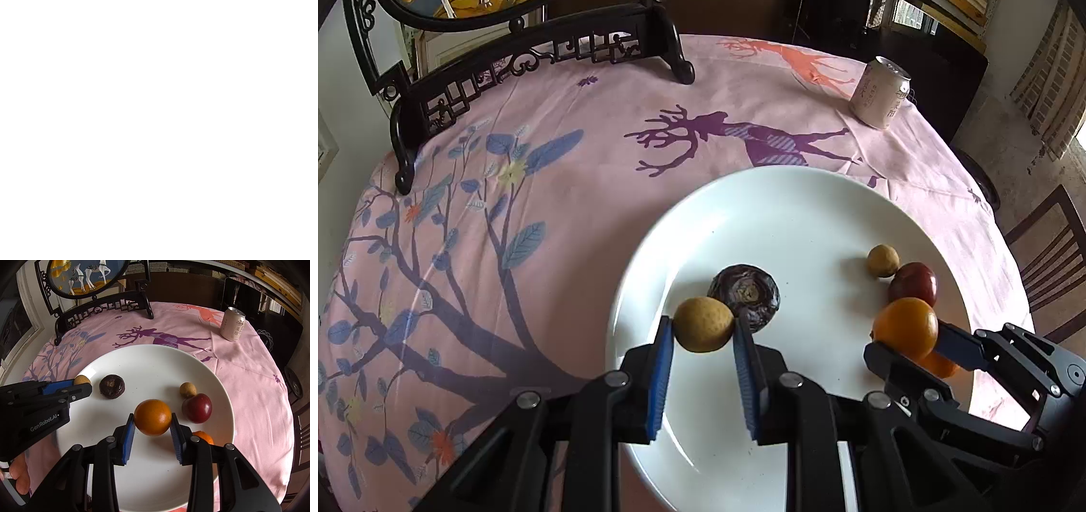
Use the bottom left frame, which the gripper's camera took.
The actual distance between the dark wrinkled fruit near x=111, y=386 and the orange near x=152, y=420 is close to 9.9 cm.
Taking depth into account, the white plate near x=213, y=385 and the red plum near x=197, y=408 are 5.4 cm apart.
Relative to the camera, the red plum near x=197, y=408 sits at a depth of 13.3 cm.
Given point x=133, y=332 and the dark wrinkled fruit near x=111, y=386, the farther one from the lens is point x=133, y=332.
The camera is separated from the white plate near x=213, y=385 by 16.1 cm.
